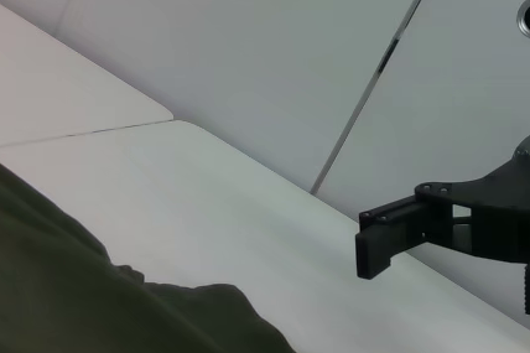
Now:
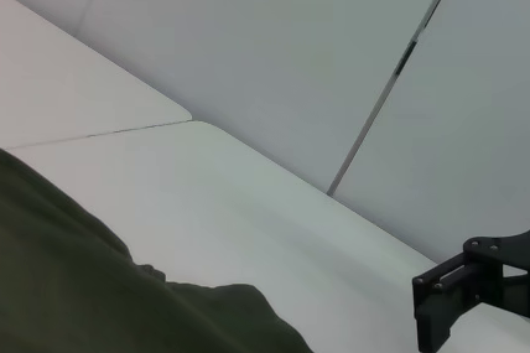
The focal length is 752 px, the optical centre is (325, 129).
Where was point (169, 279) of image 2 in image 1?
[147, 280]
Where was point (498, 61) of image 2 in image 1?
[480, 58]
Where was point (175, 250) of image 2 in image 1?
[155, 251]
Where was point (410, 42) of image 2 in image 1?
[392, 40]
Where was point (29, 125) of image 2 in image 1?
[5, 125]
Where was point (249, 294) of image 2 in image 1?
[230, 293]
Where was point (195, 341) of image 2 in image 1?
[174, 342]
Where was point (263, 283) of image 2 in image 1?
[244, 282]
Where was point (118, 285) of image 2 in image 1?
[95, 286]
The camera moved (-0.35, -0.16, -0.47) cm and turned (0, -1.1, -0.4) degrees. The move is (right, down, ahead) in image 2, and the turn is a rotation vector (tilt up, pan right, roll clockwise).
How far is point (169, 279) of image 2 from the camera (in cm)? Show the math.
Match in image 1: (147, 280)
Lens distortion: small
With the camera's turn undone = (147, 280) rotated by (0, 1.1, 0.4) degrees = (161, 278)
Parallax in x = 161 - 169 = -8 px, too small to triangulate
Estimated depth ≈ 50.0 cm
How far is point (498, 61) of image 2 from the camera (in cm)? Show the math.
Match in image 1: (480, 58)
Lens distortion: small
With the camera's turn undone = (480, 58) rotated by (0, 1.1, 0.4) degrees = (496, 59)
Parallax in x = 496 - 498 = -2 px, too small to triangulate
Estimated depth ≈ 74.3 cm
